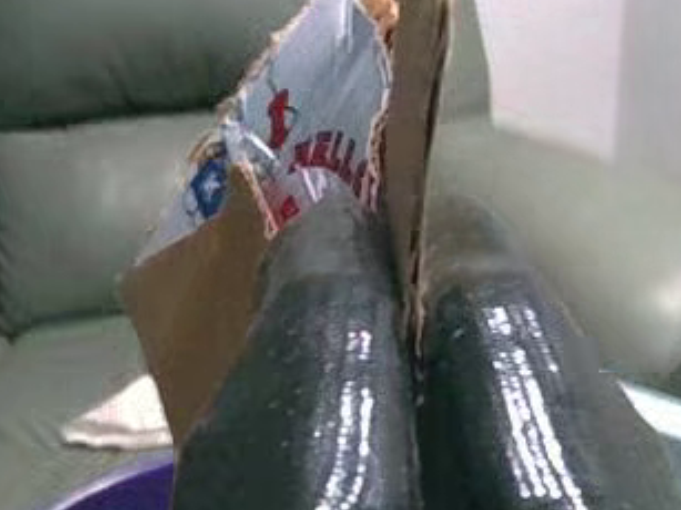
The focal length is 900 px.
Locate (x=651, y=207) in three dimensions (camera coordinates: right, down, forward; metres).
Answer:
(0.314, -0.050, 0.922)

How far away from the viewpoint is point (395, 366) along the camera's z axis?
6.7 cm

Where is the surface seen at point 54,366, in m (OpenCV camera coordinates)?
(-0.311, 0.120, 0.982)

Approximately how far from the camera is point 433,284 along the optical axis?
76 millimetres

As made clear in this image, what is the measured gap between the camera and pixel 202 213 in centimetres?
17.1

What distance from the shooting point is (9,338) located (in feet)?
3.61

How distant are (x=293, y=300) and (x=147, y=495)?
20.01 inches

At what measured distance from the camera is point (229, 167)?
0.541ft

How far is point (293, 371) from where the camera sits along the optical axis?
0.06m

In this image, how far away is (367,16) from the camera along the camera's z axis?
14.4 centimetres

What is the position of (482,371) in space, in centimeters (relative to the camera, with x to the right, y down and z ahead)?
(1.0, 0.8, 6.6)

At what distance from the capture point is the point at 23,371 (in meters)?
0.98

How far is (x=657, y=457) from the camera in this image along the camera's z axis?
65mm
